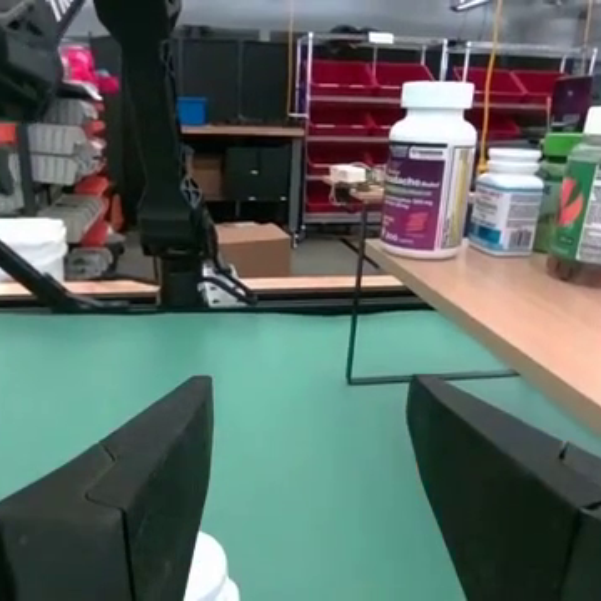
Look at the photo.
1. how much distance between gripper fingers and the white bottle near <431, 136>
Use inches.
13.2 inches
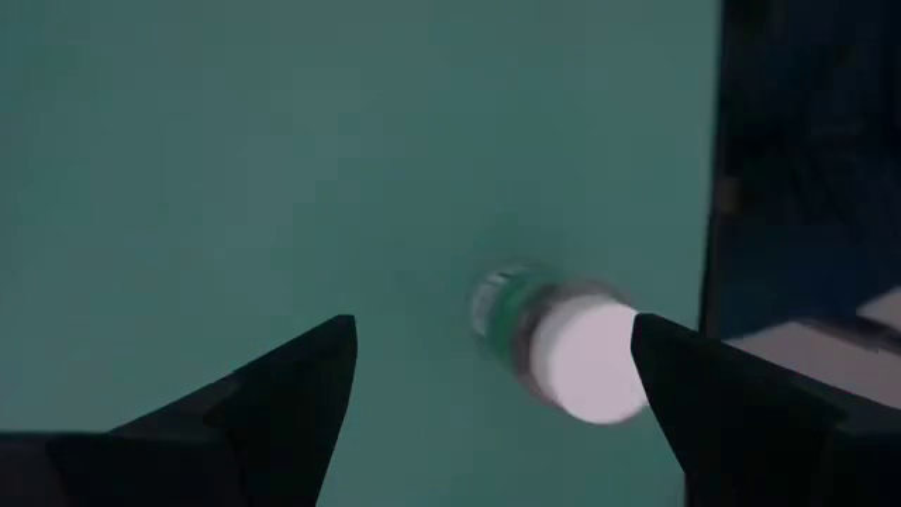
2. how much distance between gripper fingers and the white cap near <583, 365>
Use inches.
3.3 inches
